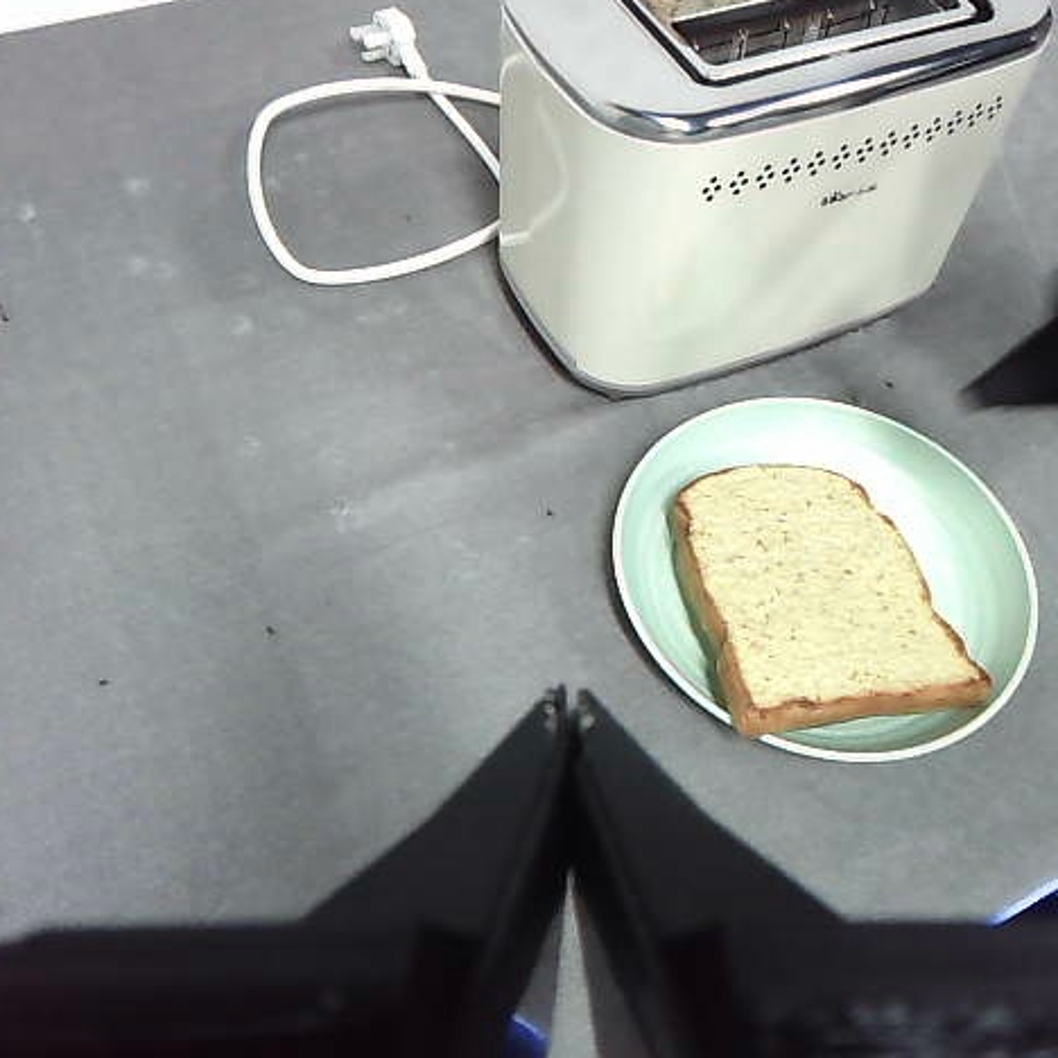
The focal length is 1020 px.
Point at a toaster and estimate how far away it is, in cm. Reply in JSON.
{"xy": [731, 220], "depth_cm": 46.1}
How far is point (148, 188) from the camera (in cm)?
64.4
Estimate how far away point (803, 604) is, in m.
0.47
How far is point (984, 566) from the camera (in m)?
0.50
